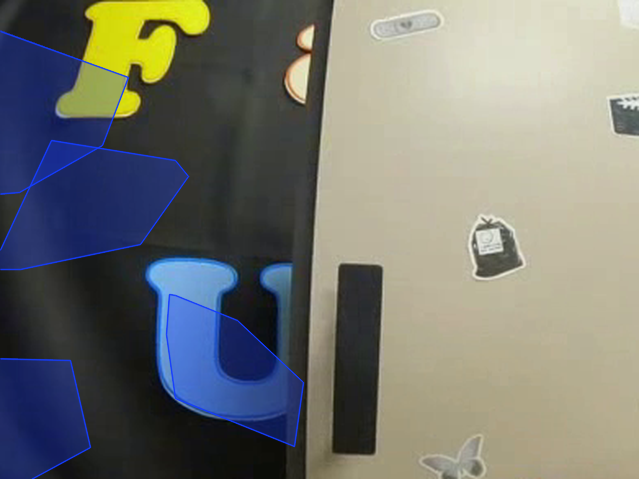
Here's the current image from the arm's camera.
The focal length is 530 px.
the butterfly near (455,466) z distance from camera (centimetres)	36.9
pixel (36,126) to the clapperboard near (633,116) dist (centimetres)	101.0
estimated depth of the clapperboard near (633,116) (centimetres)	38.2
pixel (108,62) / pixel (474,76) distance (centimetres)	81.3
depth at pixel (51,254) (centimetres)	87.8
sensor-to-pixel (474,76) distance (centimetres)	41.3
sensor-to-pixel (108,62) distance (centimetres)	94.6
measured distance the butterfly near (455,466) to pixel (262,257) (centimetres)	57.3
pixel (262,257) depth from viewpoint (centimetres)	87.8
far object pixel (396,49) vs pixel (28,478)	pixel (28,478)
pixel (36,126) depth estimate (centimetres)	92.5
